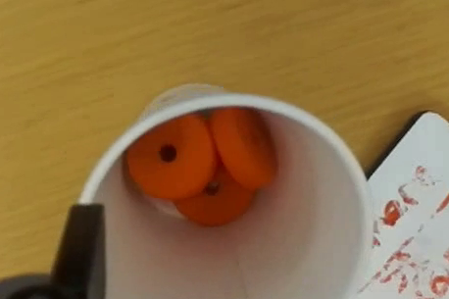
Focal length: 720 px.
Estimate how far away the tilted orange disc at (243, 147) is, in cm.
30.9
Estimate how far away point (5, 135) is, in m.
0.32
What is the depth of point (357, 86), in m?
0.31
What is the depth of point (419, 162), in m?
0.31
